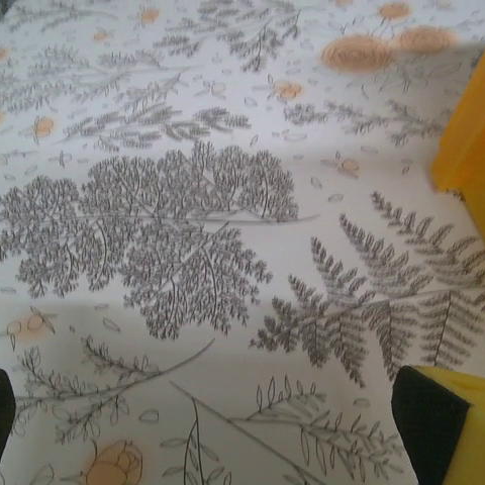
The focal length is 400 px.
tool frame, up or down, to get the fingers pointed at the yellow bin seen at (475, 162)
up
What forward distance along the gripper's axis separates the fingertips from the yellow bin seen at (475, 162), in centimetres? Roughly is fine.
8 cm
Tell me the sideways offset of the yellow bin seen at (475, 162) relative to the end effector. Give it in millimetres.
right: 109 mm
